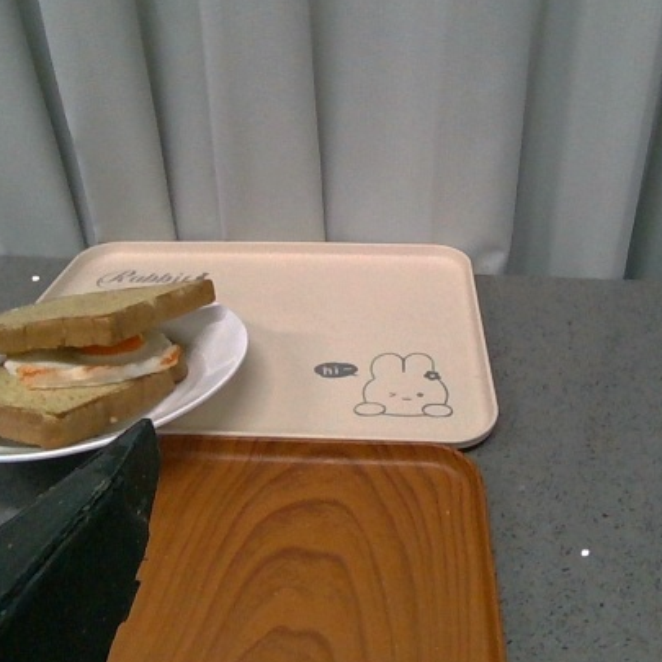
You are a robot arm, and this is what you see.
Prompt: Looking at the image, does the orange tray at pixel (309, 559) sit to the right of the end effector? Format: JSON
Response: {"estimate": false}

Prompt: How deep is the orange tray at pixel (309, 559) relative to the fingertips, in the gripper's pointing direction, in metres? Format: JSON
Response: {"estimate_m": 0.154}

